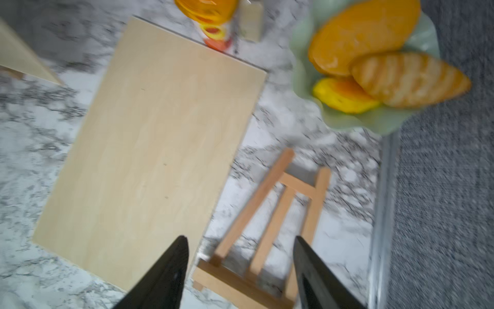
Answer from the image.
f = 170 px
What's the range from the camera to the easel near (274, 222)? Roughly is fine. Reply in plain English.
Close to 305mm.
